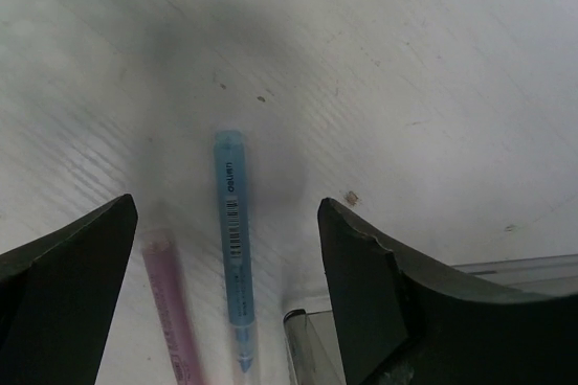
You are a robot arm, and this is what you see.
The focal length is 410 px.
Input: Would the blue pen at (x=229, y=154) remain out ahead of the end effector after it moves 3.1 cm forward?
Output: No
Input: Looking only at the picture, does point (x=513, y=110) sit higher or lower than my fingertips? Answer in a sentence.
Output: In the picture, point (x=513, y=110) appears higher than the fingertips.
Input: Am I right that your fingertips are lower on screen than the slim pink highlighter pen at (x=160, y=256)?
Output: No.
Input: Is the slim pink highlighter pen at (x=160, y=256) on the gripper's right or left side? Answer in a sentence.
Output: To reach the slim pink highlighter pen at (x=160, y=256), the hand has to go left.
